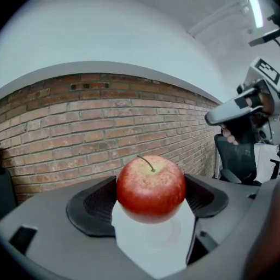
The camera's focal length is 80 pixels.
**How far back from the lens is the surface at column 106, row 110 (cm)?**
43.3 centimeters

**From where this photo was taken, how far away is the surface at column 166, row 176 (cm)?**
6.5 centimeters

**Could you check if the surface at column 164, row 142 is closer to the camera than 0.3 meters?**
nope

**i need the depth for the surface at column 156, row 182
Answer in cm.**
6.1 centimeters

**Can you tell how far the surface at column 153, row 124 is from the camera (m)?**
0.550 meters

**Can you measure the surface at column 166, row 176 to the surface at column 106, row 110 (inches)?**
18.3 inches

